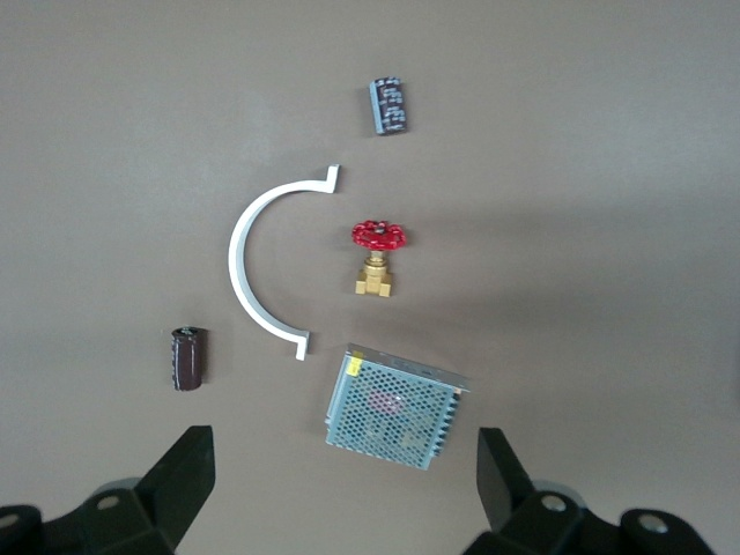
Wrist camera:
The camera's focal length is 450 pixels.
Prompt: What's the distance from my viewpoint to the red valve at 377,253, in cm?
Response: 43

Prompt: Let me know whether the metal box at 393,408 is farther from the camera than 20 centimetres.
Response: Yes.

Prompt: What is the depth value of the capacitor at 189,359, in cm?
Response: 46

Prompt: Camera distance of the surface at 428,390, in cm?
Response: 45

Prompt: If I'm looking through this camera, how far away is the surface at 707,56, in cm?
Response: 42

